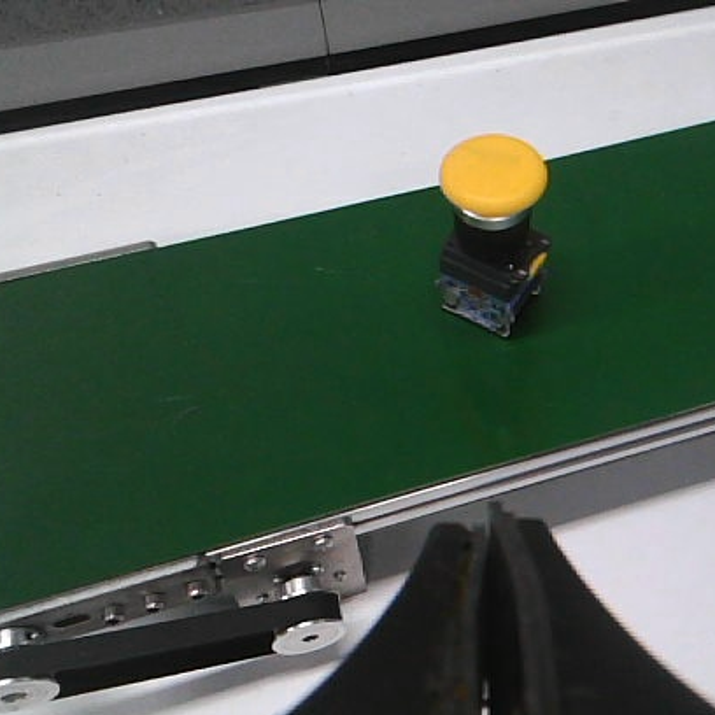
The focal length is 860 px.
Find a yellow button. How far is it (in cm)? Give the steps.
Pixel: (491, 176)
Opposite edges: (440, 176), (547, 176)
Span in the image = 547 - 440 = 107 px
Physical span: about 3.6 cm
Depth = focal length * physical span / span in the image = 860 * 3.6 / 107 = 28.9 cm
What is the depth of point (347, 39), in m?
0.540
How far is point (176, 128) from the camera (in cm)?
52.1
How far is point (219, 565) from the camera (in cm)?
30.4
